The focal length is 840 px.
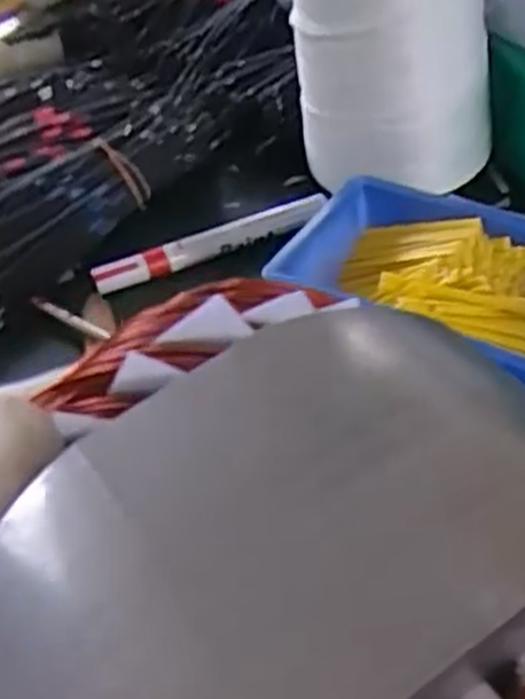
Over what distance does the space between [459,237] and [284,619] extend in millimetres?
297

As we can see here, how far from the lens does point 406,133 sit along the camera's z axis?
48.4 cm

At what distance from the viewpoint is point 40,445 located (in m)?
0.16

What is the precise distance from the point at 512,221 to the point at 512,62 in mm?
130

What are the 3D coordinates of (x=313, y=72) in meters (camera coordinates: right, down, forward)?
(0.030, -0.150, 0.490)

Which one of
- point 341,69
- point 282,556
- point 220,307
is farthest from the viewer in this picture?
point 341,69

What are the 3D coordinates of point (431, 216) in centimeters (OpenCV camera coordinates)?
(8.7, -6.7, 43.6)

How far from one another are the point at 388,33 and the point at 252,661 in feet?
1.22

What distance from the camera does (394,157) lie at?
50.1 cm

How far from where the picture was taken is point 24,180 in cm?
52.3

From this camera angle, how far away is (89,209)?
515 mm

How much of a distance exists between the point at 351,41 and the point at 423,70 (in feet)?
0.13

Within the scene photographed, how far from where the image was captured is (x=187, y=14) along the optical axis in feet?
2.11

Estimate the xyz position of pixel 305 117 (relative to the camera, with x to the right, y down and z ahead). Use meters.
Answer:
(0.027, -0.133, 0.518)

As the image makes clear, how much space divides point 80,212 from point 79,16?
0.22 meters

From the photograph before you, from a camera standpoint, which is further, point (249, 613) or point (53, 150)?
point (53, 150)

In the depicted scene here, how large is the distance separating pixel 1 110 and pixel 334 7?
0.25 metres

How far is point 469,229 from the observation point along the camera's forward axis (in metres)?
0.41

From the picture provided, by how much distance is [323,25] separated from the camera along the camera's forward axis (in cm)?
46.2

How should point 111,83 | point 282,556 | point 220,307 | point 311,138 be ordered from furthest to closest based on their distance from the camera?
1. point 111,83
2. point 311,138
3. point 220,307
4. point 282,556

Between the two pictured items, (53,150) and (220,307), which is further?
(53,150)

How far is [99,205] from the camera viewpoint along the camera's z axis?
51.7cm
